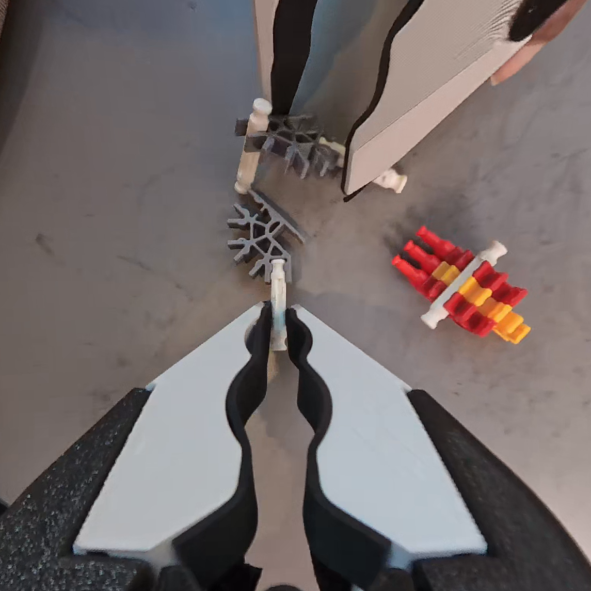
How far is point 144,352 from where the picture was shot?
0.173 m

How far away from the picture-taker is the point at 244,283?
166mm

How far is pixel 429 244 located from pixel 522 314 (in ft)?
0.138

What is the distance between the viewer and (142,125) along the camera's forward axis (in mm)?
171

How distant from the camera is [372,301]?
159mm

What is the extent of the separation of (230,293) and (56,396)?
0.312 ft

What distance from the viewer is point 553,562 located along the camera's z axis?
0.191 feet

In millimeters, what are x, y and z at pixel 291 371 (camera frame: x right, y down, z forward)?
(-2, 32, 164)

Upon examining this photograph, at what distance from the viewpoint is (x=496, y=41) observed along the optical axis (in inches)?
3.77

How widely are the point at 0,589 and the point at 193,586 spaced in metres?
0.027

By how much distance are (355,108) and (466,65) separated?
0.202 feet

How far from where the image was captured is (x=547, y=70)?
0.492 feet

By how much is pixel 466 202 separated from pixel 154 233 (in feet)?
0.388

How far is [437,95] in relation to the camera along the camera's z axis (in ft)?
0.362

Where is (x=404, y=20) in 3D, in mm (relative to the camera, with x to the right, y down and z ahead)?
(24, -60, 104)

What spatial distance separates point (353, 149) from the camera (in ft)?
0.432

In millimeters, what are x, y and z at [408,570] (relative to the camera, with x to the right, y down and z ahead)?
(17, 42, 58)
